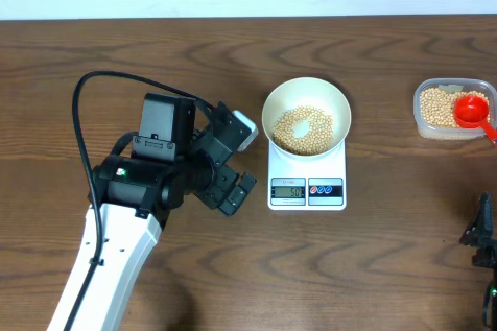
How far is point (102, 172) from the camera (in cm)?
48.4
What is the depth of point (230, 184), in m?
0.639
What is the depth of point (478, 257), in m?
0.678
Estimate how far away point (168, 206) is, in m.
0.496
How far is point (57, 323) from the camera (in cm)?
41.8
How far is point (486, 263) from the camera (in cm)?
67.0
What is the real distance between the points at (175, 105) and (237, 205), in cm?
18.6
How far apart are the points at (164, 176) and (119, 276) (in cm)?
10.8
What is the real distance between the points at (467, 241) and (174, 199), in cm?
41.3
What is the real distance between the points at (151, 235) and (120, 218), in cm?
3.6
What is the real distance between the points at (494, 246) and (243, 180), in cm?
34.8
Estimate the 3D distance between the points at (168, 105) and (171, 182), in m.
0.089
